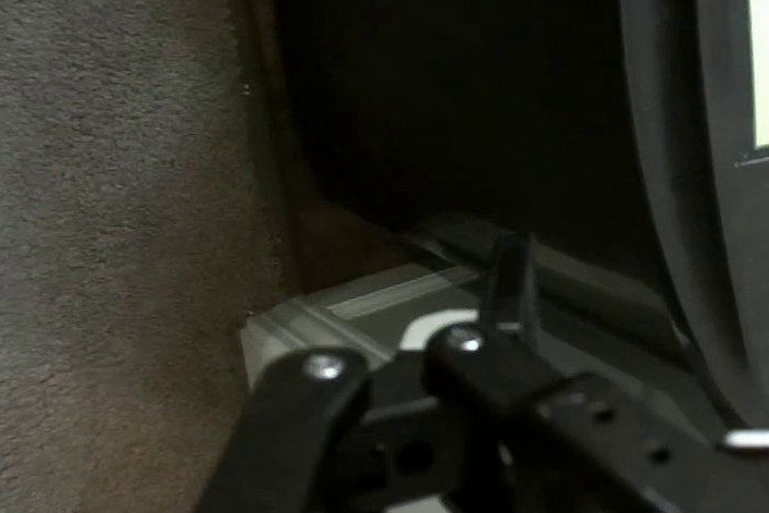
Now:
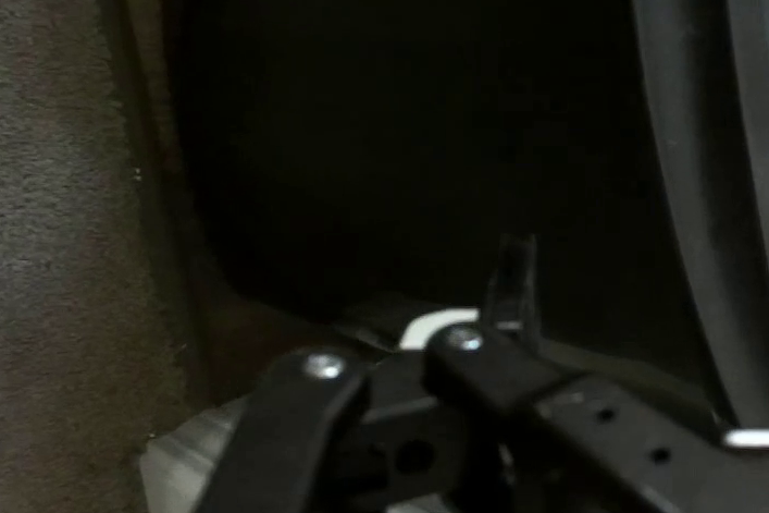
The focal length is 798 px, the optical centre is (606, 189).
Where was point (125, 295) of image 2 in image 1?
[233, 193]
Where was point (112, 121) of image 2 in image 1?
[226, 42]
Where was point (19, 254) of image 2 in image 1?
[149, 151]
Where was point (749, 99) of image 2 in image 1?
[711, 76]
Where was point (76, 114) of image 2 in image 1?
[197, 35]
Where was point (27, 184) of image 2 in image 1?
[157, 93]
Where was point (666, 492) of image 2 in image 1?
on the gripper
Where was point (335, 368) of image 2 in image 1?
on the gripper
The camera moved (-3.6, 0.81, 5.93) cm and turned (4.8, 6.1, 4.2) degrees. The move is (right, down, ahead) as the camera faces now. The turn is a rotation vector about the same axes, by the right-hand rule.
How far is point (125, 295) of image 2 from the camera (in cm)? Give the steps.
Match in image 1: (233, 193)
Lens distortion: small
With the camera's turn undone = (233, 193) rotated by (-4.8, -6.1, -4.2) degrees = (125, 295)
Shift in x = 125 - 125 = 0 px, too small to triangulate
Depth ≈ 62.3 cm
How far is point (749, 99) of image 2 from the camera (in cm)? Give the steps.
Match in image 1: (711, 76)
Lens distortion: small
With the camera's turn undone = (711, 76) rotated by (-4.8, -6.1, -4.2) degrees = (619, 140)
Shift in x = 619 - 749 = -130 px
Pixels from centre = 619 - 606 = 13 px
Depth = (focal length * move right - pixels from centre * move ahead) / shift = (798 * (-3.6) - 13 * 5.93) / (-130) = (-2872.8 - 77.09) / (-130) = -2949.89 / (-130) = 22.7 cm
